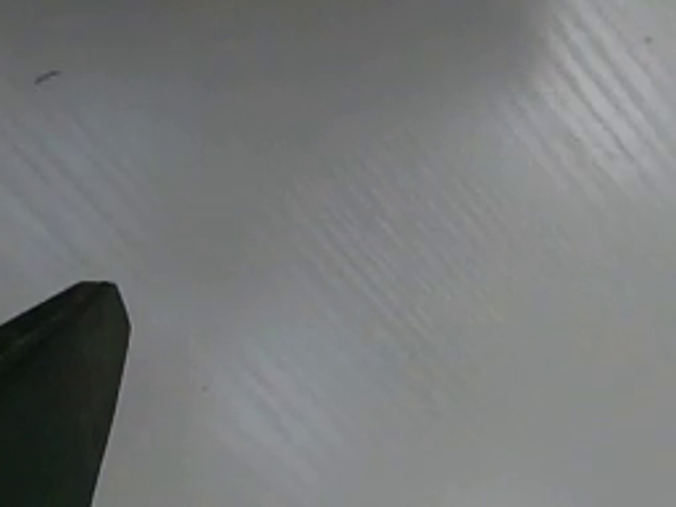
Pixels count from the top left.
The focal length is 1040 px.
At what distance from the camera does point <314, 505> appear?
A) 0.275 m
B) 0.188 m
A) 0.275 m

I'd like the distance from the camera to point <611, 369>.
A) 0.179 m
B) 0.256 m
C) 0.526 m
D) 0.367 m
B) 0.256 m

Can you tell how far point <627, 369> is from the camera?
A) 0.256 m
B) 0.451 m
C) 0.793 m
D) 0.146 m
A) 0.256 m

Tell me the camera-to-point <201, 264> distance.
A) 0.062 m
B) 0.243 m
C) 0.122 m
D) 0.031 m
B) 0.243 m

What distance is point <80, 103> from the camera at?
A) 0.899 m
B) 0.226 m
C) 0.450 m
B) 0.226 m

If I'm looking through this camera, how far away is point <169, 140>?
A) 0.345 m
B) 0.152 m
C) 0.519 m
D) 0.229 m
D) 0.229 m

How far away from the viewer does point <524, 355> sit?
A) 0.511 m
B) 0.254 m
B) 0.254 m

